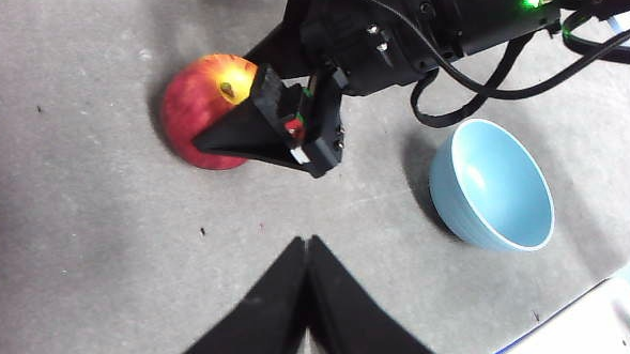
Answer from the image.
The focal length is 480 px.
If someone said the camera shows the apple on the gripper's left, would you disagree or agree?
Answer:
agree
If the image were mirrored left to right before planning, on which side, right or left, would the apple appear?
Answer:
right
